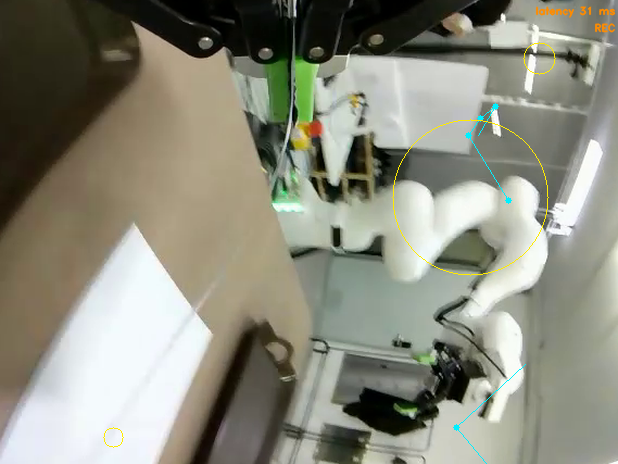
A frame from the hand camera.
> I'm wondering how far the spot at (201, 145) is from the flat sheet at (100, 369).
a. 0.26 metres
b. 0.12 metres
a
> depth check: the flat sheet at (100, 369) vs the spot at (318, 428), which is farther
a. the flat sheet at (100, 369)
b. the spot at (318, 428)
b
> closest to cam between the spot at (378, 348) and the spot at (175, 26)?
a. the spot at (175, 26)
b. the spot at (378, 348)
a
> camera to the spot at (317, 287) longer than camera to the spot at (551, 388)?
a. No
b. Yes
b
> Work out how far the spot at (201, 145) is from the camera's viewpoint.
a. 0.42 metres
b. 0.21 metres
a
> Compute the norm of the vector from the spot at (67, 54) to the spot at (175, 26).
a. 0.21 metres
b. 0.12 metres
a
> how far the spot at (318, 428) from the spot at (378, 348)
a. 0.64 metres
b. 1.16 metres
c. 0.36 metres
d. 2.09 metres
b
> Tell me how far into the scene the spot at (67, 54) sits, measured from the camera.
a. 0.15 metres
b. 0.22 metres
b
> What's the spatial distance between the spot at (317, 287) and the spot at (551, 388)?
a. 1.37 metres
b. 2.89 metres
b
